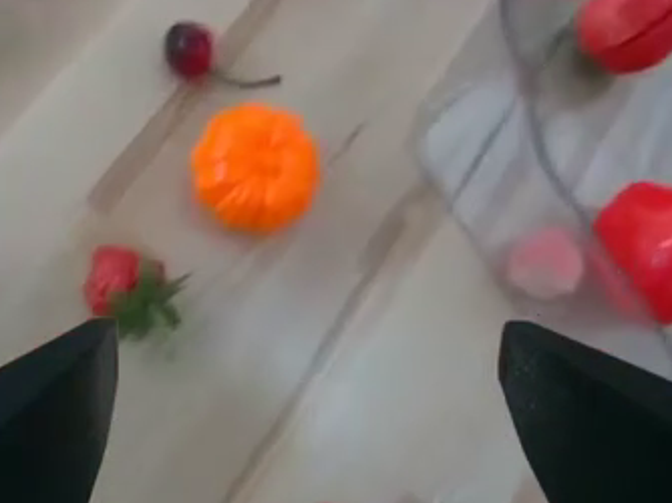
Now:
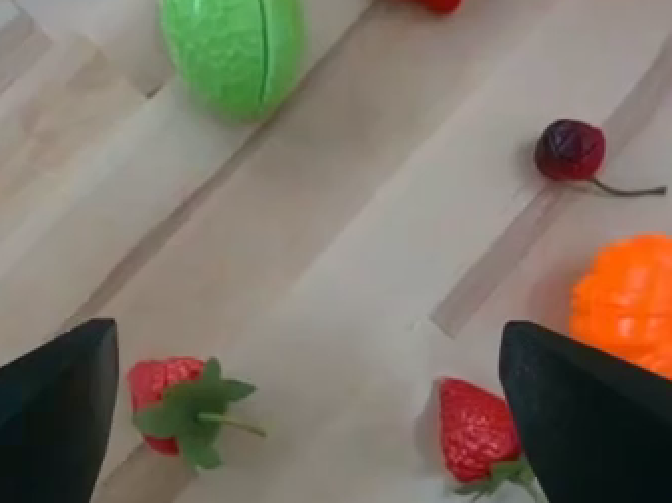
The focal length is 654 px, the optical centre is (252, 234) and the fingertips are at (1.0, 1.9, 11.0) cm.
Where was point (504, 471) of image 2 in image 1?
[137, 301]
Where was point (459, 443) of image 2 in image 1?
[96, 287]
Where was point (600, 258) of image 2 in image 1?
[209, 128]
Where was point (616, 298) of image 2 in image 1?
[213, 153]
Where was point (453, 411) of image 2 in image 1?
[96, 265]
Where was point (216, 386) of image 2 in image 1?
out of view
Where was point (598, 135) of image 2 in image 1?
[207, 33]
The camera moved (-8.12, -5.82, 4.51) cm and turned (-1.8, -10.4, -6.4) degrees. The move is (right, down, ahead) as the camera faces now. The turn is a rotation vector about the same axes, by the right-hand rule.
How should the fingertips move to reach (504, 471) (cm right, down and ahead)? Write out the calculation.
Same point in image 1: (137, 301)
Lens distortion: small
Without the rotation = (137, 301) rotated by (1.8, 10.4, 6.4) degrees = (251, 273)
Parallax in x = 251 − 504 = -253 px
Pixels from centre = 251 − 252 = -1 px
Depth = (focal length × move right − pixels from centre × move ahead) ÷ parallax = (654 × (-8.12) − (-1) × 4.51) ÷ (-253) = (-5310.48 − (-4.51)) ÷ (-253) = -5305.97 ÷ (-253) = 21.0 cm
Right of the camera = (x − centre x) × depth ÷ focal length = (504 − 252) × 21.0 ÷ 654 = 8.1 cm
Down from the camera = (y − centre y) × depth ÷ focal length = (471 − 234) × 21.0 ÷ 654 = 7.6 cm
From the fingertips = (right, down, depth) − fingertips = (8.1, 7.6, 21.0) − (1.0, 1.9, 11.0) = (7.1, 5.7, 10.0) cm
Is that point where the fingertips would close? no
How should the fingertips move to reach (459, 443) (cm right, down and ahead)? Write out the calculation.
Same point in image 1: (96, 287)
Lens distortion: small
Without the rotation = (96, 287) rotated by (1.8, 10.4, 6.4) degrees = (214, 255)
Parallax in x = 214 − 459 = -245 px
Pixels from centre = 214 − 252 = -38 px
Depth = (focal length × move right − pixels from centre × move ahead) ÷ parallax = (654 × (-8.12) − (-38) × 4.51) ÷ (-245) = (-5310.48 − (-171.38)) ÷ (-245) = -5139.1 ÷ (-245) = 21.0 cm
Right of the camera = (x − centre x) × depth ÷ focal length = (459 − 252) × 21.0 ÷ 654 = 6.6 cm
Down from the camera = (y − centre y) × depth ÷ focal length = (443 − 234) × 21.0 ÷ 654 = 6.7 cm
From the fingertips = (right, down, depth) − fingertips = (6.6, 6.7, 21.0) − (1.0, 1.9, 11.0) = (5.6, 4.8, 10.0) cm
Is that point where the fingertips would close? no
